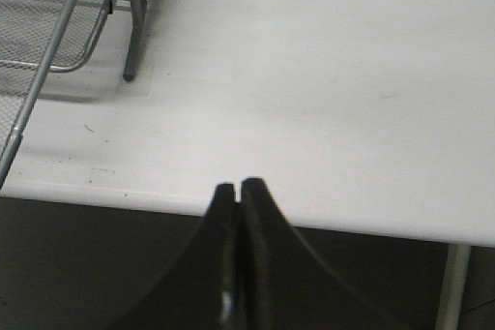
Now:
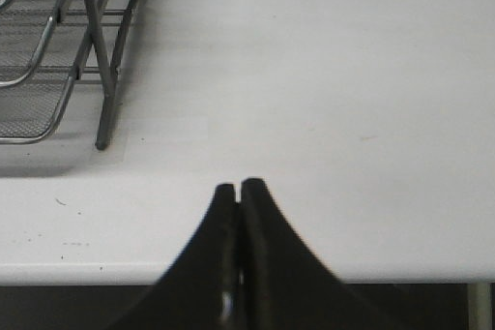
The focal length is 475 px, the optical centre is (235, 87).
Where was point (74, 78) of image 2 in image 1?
[107, 12]
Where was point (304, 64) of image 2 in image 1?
[334, 11]
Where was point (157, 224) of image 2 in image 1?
[178, 159]
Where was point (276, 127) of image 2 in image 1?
[298, 75]
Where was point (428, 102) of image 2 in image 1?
[453, 65]
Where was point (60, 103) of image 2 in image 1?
[92, 36]
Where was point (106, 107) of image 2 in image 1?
[135, 38]
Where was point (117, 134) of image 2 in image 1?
[144, 66]
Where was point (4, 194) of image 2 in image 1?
[36, 114]
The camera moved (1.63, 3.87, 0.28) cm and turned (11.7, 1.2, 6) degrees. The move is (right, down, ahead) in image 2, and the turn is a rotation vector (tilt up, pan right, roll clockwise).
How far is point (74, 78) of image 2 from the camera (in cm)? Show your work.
Match in image 1: (107, 12)
Lens distortion: small
Without the rotation = (107, 12) rotated by (-11.7, -1.2, -6) degrees = (95, 124)
Disparity in y = 124 - 78 = 46 px
Pixels from centre = 124 - 87 = 37 px
Depth = (focal length · move down - pixels from centre · move ahead) / disparity = (475 · 3.87 - 37 · 0.28) / 46 = (1838.25 - 10.36) / 46 = 1827.89 / 46 = 39.7 cm
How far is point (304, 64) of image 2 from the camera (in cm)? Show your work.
Match in image 1: (334, 11)
Lens distortion: small
Without the rotation = (334, 11) rotated by (-11.7, -1.2, -6) degrees = (319, 99)
Disparity in y = 99 - 64 = 35 px
Pixels from centre = 99 - 87 = 12 px
Depth = (focal length · move down - pixels from centre · move ahead) / disparity = (475 · 3.87 - 12 · 0.28) / 35 = (1838.25 - 3.36) / 35 = 1834.89 / 35 = 52.4 cm
